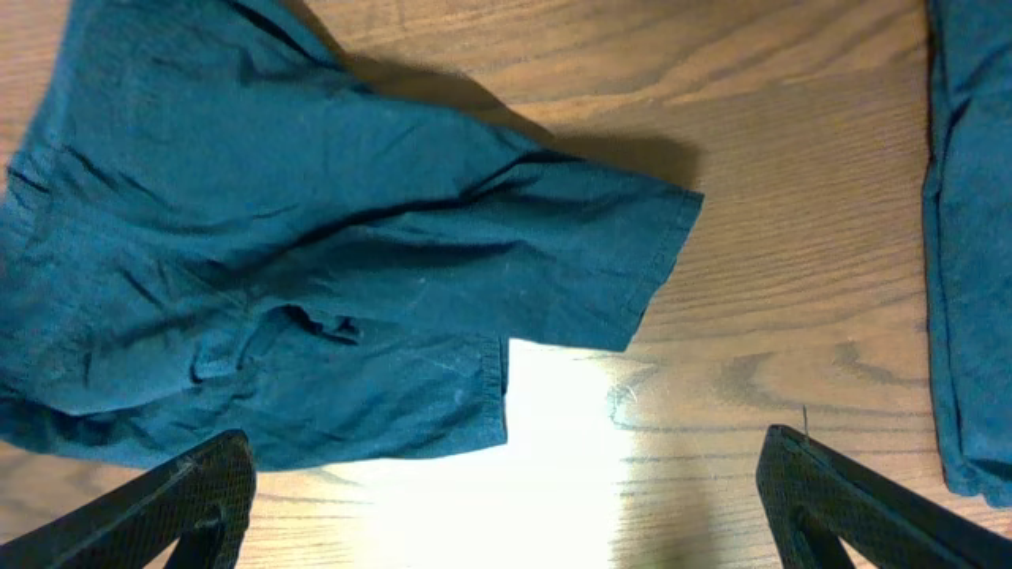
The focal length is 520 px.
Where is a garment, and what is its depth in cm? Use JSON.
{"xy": [290, 242], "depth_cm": 36.9}
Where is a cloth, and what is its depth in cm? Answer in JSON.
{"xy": [968, 187], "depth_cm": 31.7}
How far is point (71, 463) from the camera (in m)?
0.434
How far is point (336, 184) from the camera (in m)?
0.345
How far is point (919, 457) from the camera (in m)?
0.358
